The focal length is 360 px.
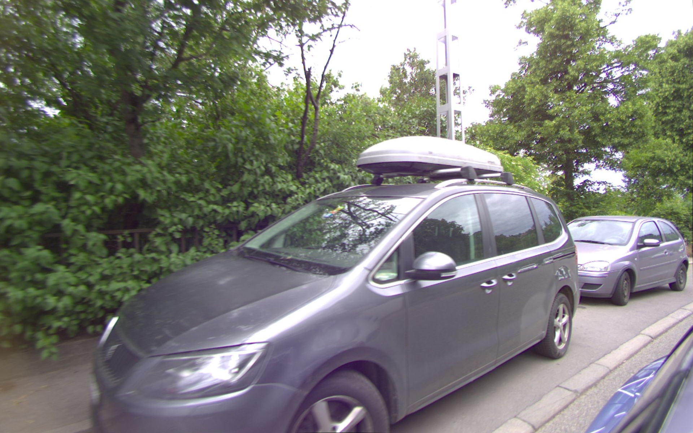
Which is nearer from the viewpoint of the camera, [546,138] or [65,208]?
[65,208]

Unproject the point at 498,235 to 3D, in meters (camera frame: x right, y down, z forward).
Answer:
(1.31, 0.19, 2.98)

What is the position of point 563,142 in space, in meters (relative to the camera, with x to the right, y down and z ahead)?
(8.31, -2.52, 13.42)

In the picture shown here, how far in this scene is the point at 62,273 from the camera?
286 centimetres

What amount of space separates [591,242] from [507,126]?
35.3 ft

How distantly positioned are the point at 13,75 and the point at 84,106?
1.07m

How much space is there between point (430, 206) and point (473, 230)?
2.06 ft

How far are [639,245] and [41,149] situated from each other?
27.5 ft

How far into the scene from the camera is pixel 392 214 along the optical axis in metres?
2.37

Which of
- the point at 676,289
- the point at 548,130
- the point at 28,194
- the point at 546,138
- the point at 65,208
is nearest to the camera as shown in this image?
the point at 65,208

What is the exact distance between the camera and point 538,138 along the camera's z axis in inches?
581

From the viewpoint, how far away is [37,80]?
3563 millimetres

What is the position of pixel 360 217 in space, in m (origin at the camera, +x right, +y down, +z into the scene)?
(0.21, 0.05, 3.90)

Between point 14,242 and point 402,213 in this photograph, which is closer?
point 402,213

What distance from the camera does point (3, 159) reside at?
9.51ft

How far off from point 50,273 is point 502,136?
53.4ft

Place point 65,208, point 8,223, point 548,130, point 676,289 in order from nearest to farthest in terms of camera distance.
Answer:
1. point 8,223
2. point 65,208
3. point 676,289
4. point 548,130

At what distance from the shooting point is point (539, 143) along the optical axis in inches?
556

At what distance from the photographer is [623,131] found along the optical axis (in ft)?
42.3

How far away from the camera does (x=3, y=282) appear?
2.83 metres

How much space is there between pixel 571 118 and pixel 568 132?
2.17 feet

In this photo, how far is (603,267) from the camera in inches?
226

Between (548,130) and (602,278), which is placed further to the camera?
(548,130)
